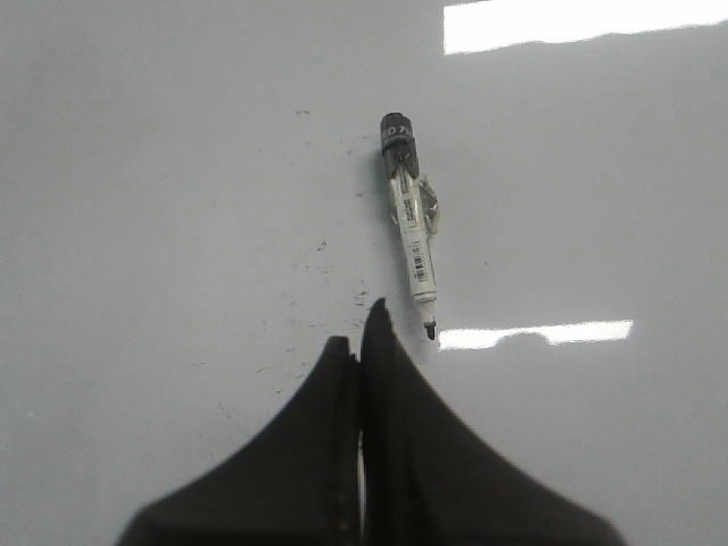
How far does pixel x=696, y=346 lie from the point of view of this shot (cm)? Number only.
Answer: 32.1
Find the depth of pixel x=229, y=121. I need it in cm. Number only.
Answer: 37.2
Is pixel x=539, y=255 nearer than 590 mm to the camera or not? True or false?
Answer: true
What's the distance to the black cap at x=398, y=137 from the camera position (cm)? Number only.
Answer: 32.9
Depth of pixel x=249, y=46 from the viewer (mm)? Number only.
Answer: 381
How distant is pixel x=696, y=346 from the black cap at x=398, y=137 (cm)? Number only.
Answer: 20.8
